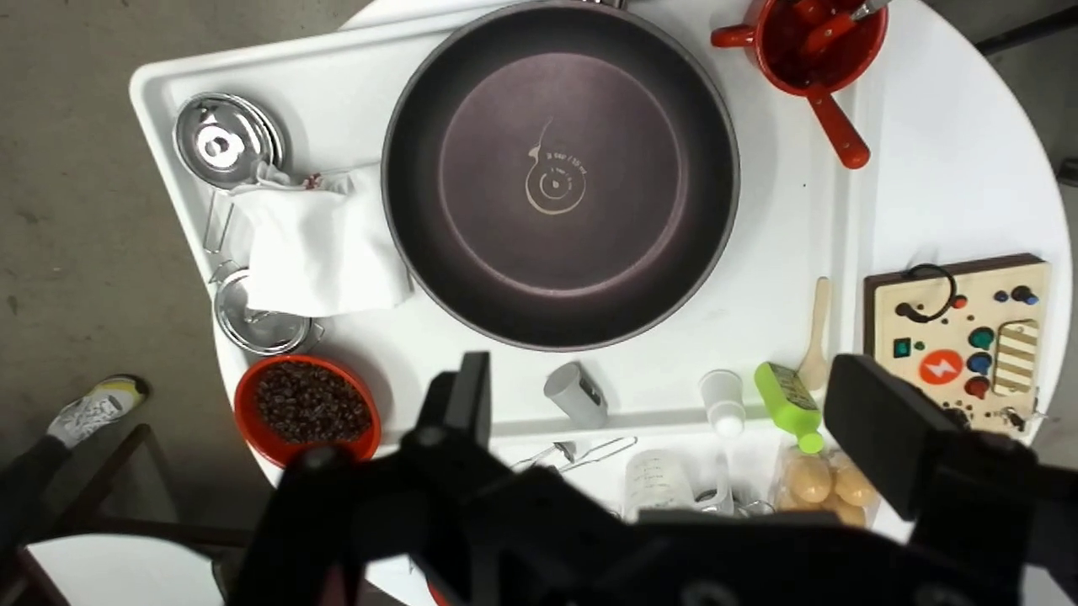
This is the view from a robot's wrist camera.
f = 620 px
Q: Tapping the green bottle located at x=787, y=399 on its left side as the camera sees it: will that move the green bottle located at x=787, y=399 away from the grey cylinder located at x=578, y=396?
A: yes
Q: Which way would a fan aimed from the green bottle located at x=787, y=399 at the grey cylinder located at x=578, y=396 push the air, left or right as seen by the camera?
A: left
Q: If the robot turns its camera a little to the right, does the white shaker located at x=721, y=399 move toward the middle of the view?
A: yes
